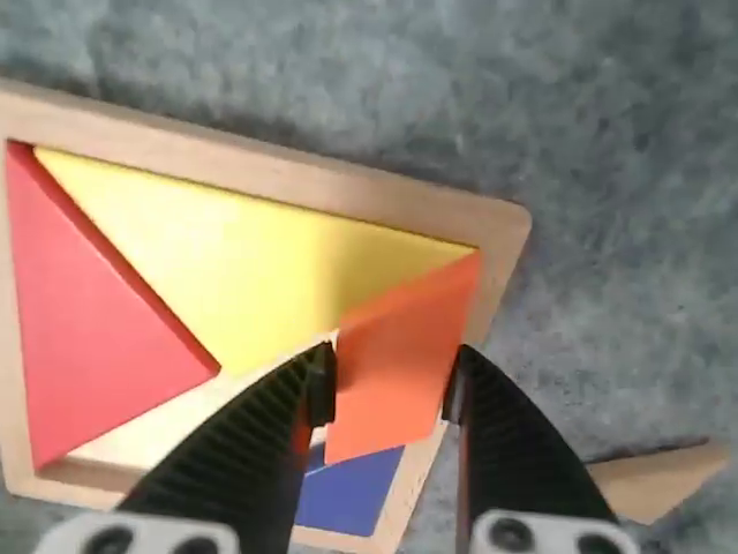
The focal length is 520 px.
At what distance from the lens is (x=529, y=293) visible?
0.432 ft

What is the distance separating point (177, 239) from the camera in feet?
0.393

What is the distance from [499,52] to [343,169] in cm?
4.0

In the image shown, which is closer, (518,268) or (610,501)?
(518,268)

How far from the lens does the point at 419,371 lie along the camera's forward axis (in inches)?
4.92

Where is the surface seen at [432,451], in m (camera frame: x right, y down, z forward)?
(0.015, 0.049, 0.147)

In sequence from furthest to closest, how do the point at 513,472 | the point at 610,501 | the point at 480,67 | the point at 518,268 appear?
the point at 610,501, the point at 518,268, the point at 480,67, the point at 513,472

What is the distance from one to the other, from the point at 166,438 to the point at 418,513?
0.083 m

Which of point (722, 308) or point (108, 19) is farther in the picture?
point (722, 308)

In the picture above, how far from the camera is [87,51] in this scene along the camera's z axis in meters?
0.108

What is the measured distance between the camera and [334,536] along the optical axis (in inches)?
6.50

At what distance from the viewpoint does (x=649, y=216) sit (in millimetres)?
121

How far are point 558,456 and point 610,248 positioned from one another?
0.057 m

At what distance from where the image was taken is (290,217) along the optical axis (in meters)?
0.116

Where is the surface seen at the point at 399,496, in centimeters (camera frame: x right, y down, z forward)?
(0.6, 6.6, 15.6)

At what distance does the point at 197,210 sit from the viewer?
0.380 feet

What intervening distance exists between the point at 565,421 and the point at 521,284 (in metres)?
0.049

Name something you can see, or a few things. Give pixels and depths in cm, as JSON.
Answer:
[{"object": "yellow triangle", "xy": [231, 248], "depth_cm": 12.0}]
